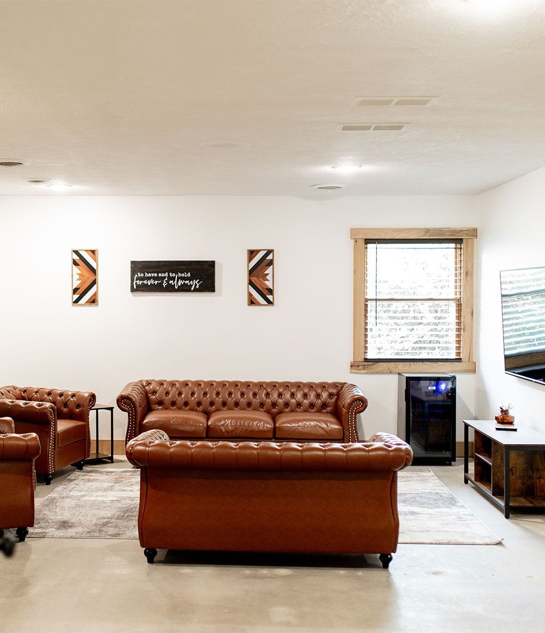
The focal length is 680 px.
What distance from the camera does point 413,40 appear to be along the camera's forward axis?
10.4ft

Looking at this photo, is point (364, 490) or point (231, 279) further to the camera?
point (231, 279)

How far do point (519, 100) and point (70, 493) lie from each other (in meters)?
4.99

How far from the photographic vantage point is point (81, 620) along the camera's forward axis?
3748 mm

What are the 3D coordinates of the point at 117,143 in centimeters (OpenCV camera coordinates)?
(-122, -137, 534)

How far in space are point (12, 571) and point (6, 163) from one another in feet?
11.7

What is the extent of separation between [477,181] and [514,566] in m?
3.96

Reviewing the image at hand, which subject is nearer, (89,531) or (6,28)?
(6,28)

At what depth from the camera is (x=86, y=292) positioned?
8109 millimetres

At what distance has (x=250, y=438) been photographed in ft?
23.0

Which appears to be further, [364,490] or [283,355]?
[283,355]

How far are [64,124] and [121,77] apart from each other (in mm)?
1234

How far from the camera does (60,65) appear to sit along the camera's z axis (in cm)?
354

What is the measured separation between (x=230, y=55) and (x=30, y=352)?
5.77 m

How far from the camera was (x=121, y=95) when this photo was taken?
405 cm

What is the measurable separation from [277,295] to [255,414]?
1552 millimetres

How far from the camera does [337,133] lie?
198 inches

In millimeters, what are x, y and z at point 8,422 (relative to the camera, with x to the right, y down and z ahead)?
(-2091, 837, 5355)

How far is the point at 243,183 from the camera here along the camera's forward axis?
7285mm

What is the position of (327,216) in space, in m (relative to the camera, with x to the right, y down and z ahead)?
(0.66, -1.19, 8.05)

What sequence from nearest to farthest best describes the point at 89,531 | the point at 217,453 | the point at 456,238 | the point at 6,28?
the point at 6,28
the point at 217,453
the point at 89,531
the point at 456,238

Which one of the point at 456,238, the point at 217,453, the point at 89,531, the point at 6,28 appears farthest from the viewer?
the point at 456,238

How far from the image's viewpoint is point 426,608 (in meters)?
3.93
